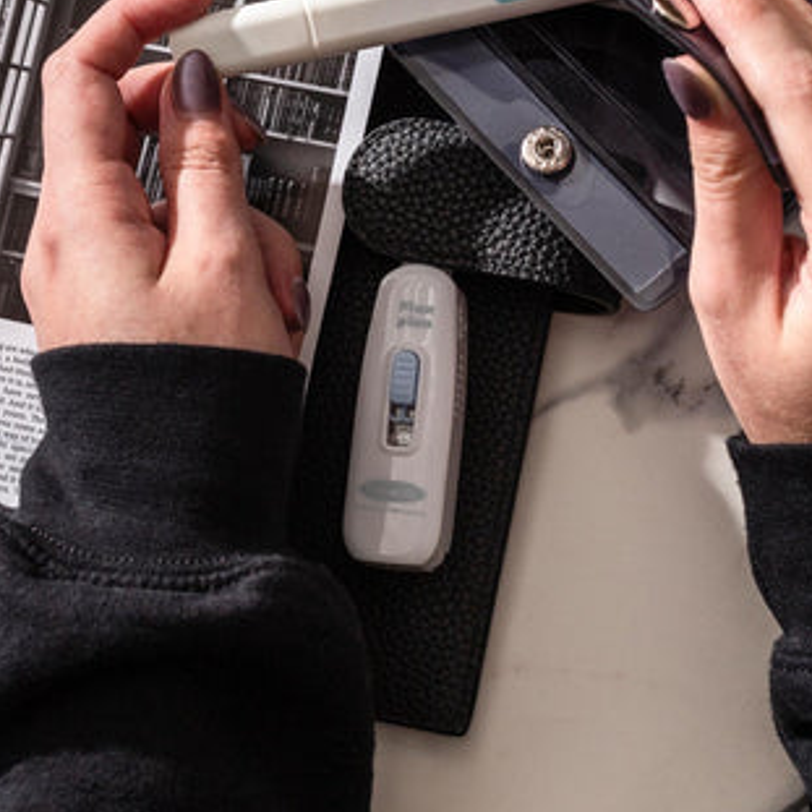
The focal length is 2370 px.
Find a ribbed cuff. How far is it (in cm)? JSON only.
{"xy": [165, 447], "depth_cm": 54.6}
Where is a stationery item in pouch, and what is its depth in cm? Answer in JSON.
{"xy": [390, 11], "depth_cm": 58.2}
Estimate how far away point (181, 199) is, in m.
0.58
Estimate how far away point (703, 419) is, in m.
0.61
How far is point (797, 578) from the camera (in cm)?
54.9
